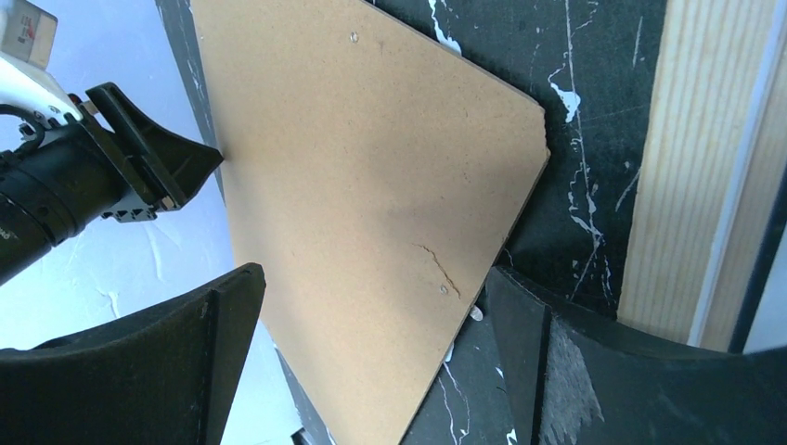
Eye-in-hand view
Q1. Figure out the distance from the fingertips to the brown board at pixel [386, 153]. Report lengths in centimeters. Tell me briefly.
A1. About 5.9 cm straight-line.

